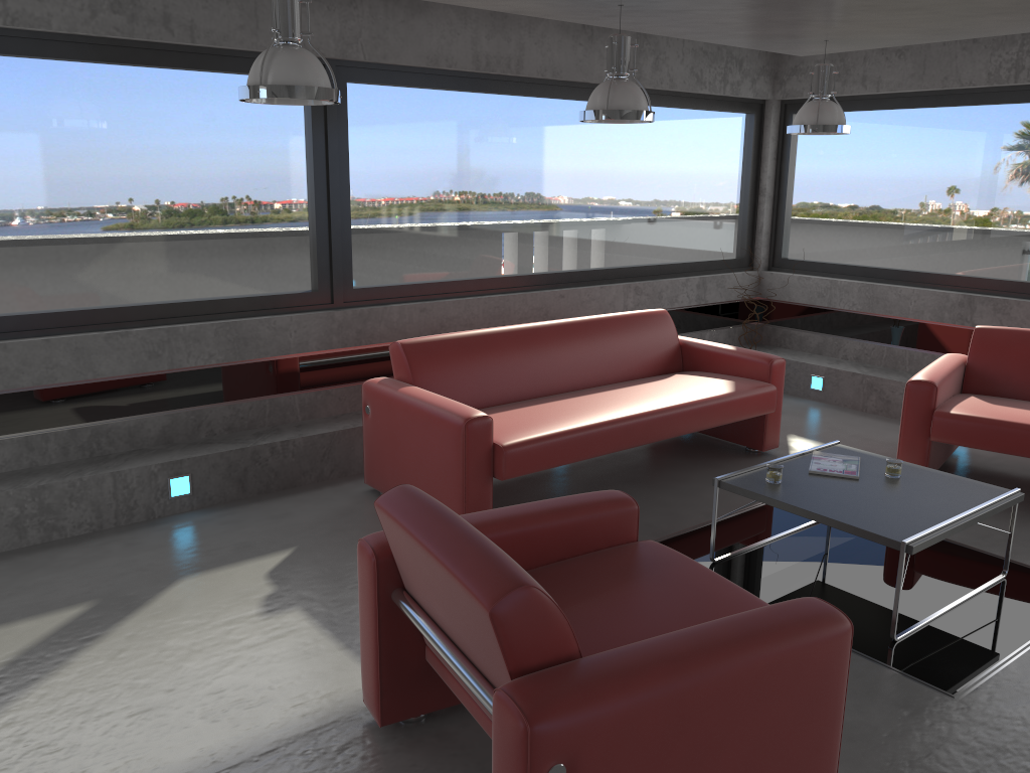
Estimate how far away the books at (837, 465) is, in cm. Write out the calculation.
Endpoints: (810, 462), (859, 468)
Actual size ≈ 24.7 cm
Apparent size = √((859 − 810)² + (468 − 462)²) = 49 px
Focal length ≈ 890 px
Distance = focal length × actual size ÷ apparent size = 890 × 24.7 ÷ 49 = 448.6 cm
